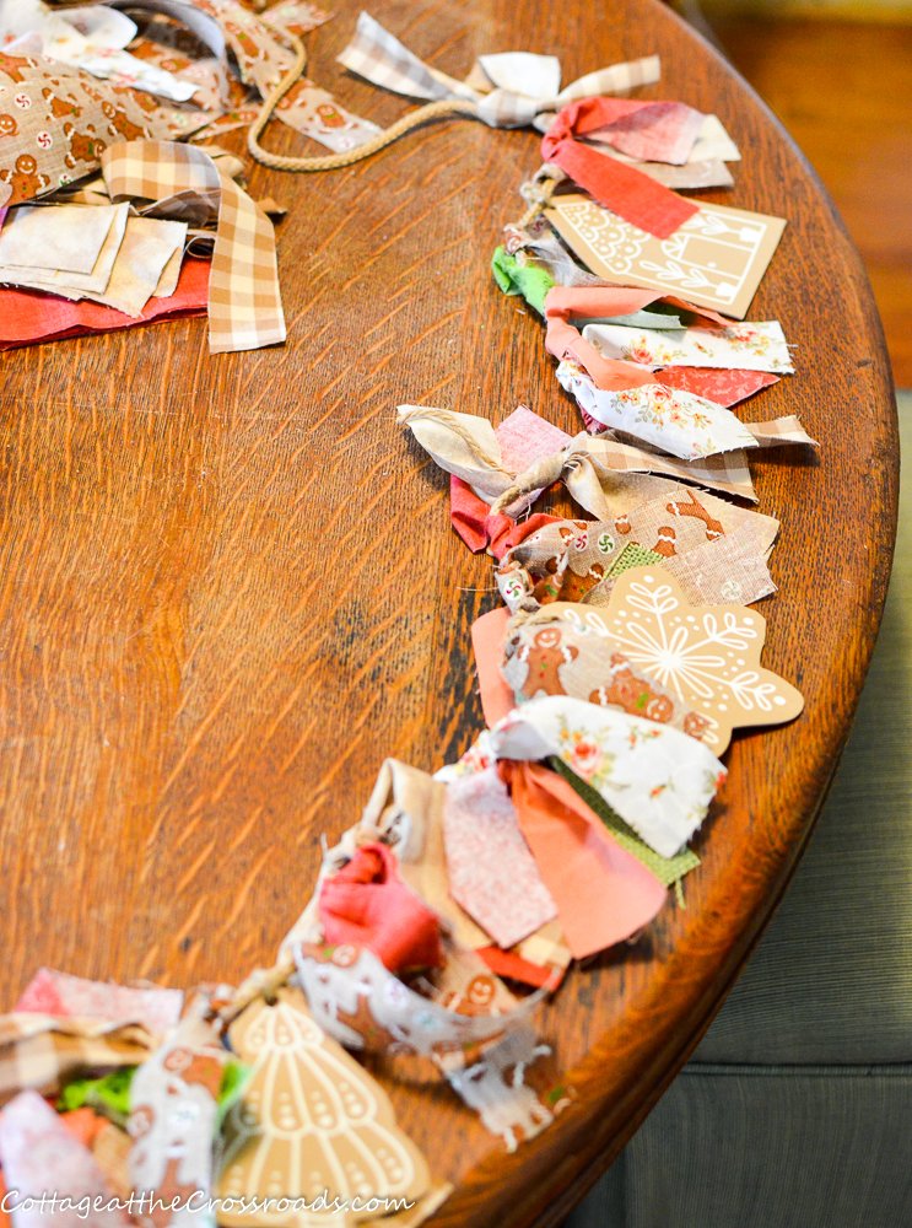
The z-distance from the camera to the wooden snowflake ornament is 73.7 cm.
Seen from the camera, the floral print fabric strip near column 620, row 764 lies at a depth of 69.1 cm.
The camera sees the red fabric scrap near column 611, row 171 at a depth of 91.8 cm.
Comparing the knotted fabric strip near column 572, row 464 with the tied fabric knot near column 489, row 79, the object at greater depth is the tied fabric knot.
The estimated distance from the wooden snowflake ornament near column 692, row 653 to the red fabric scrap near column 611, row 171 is 31.4 cm.
